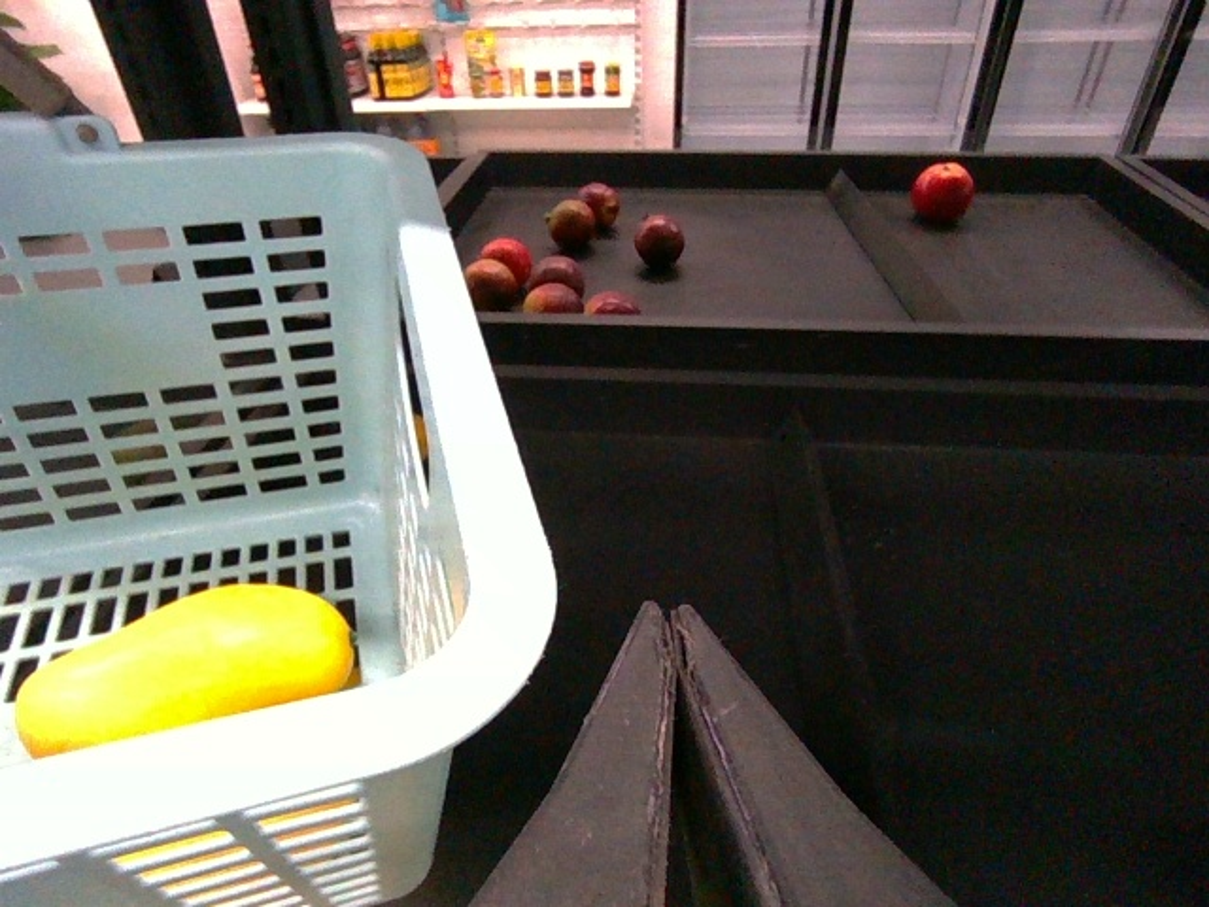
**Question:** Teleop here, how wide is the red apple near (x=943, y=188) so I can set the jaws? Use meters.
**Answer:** Around 0.099 meters, I'd say.

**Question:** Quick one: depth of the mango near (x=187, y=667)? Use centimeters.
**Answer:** 28.0 centimeters, roughly.

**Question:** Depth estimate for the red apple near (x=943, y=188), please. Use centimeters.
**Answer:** Around 125.5 centimeters.

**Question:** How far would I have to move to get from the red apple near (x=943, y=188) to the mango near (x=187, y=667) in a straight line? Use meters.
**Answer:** Around 1.329 meters, point to point.

